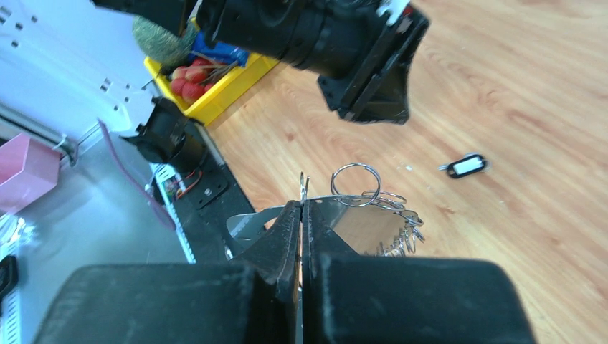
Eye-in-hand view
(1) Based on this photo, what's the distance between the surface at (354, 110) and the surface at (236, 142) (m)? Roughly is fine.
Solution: Looks like 0.33 m.
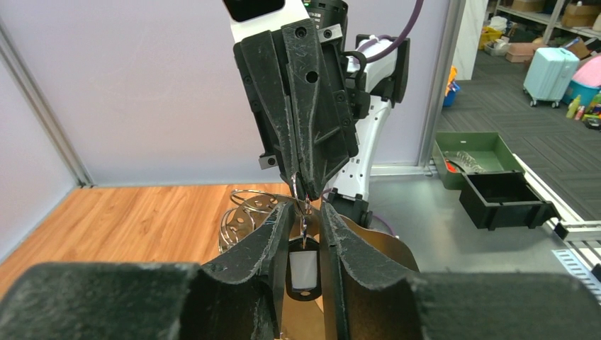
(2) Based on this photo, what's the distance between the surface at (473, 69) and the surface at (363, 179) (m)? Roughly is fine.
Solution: Looks like 4.25 m.
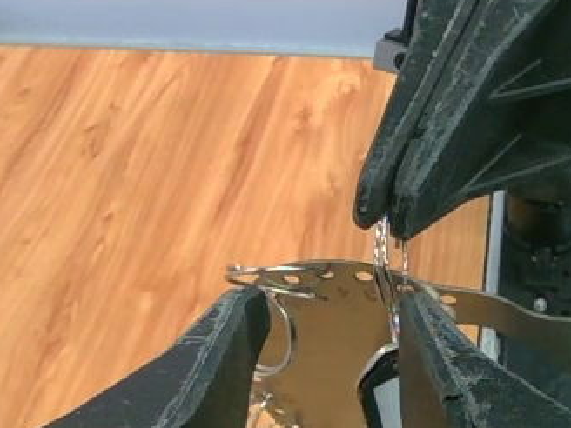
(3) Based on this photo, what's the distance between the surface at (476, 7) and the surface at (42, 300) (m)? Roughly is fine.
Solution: Looks like 0.61 m.
